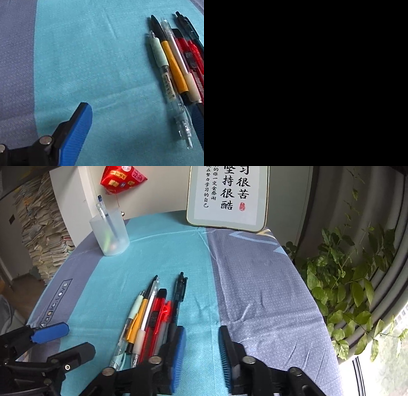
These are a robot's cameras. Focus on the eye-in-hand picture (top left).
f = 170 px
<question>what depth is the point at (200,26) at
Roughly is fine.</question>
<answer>approximately 21cm</answer>
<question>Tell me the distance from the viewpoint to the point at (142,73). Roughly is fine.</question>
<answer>approximately 18cm</answer>
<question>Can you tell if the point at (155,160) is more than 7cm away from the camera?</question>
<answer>yes</answer>
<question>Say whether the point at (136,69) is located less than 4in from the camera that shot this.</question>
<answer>no</answer>
